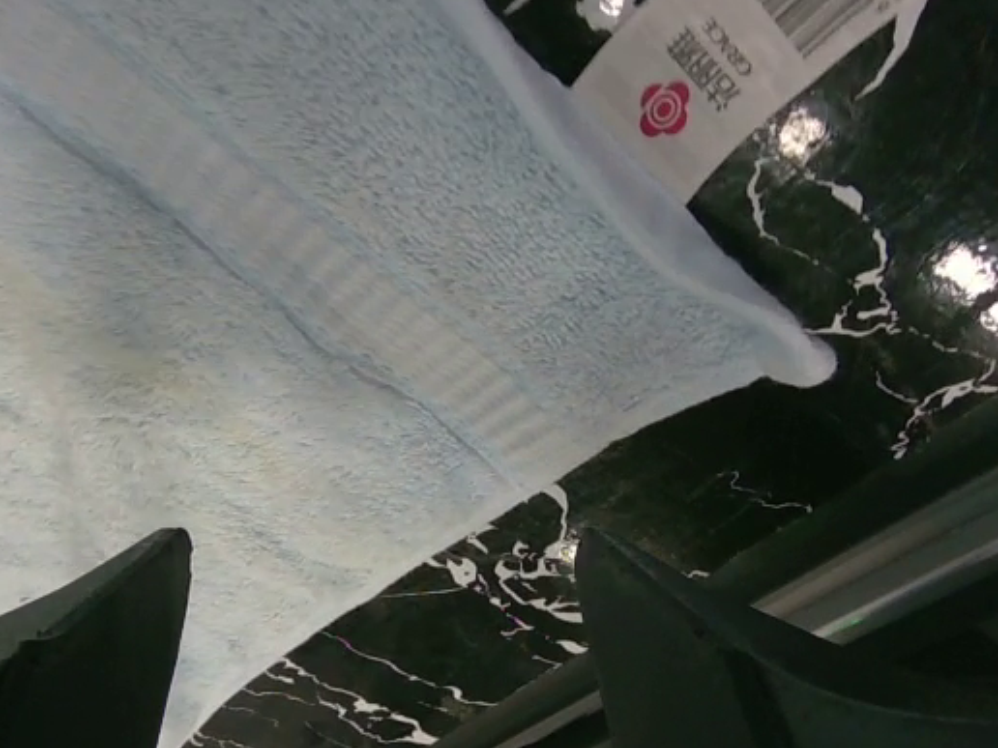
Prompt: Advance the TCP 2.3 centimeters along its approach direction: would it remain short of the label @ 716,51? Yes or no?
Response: Yes.

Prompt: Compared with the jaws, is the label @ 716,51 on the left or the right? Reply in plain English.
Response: The side of the gripper that the label @ 716,51 is on is the right.

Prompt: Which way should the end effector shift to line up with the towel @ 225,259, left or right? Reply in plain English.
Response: With the gripper as reference, the towel @ 225,259 sits to the left.

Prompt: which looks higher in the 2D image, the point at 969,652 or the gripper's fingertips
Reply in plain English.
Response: In the 2D image, the gripper's fingertips appear higher than the point at 969,652.

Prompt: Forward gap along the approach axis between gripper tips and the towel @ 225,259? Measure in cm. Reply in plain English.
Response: In the gripper's forward direction, the gap from the tips to the towel @ 225,259 measures 5.4 centimeters.

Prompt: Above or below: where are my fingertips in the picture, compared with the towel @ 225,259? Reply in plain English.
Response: In the picture, the fingertips are below the towel @ 225,259.

